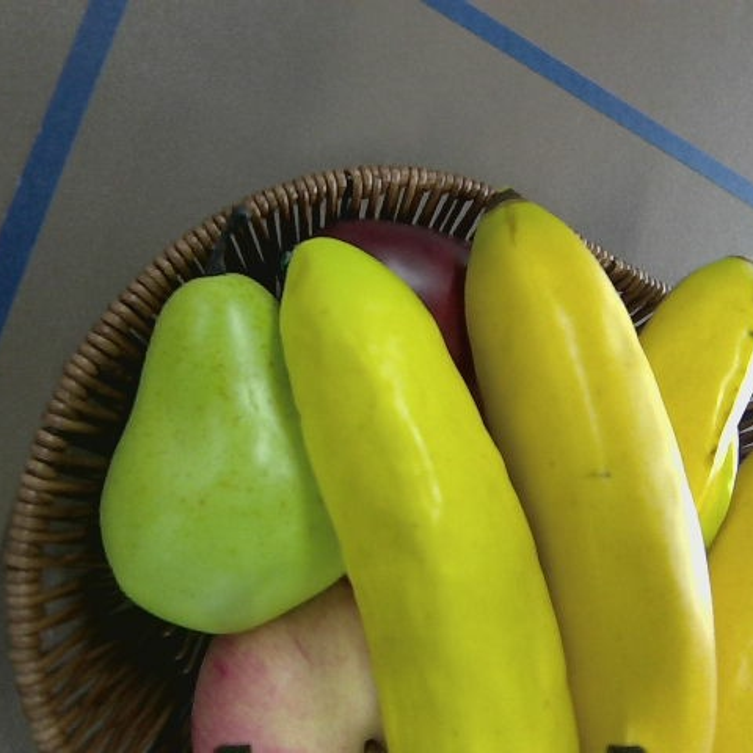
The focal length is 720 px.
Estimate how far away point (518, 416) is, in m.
0.172
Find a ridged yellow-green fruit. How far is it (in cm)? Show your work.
Location: (581, 432)
Endpoints: (521, 500), (680, 455)
Size in the image = √((680 - 521)² + (500 - 455)²) = 165 px
Actual size ≈ 3.7 cm
Depth = focal length × actual size / size in the image = 720 × 3.7 / 165 = 16.1 cm
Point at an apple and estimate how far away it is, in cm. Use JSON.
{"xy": [286, 686], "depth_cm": 17.6}
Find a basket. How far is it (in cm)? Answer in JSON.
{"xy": [104, 673], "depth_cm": 20.1}
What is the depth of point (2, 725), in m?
0.213
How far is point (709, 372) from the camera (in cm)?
20.4
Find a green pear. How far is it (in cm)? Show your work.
Location: (218, 540)
Endpoints: (162, 311), (241, 629)
Size in the image = √((241 - 162)² + (629 - 311)²) = 328 px
Actual size ≈ 8.2 cm
Depth = focal length × actual size / size in the image = 720 × 8.2 / 328 = 18.0 cm
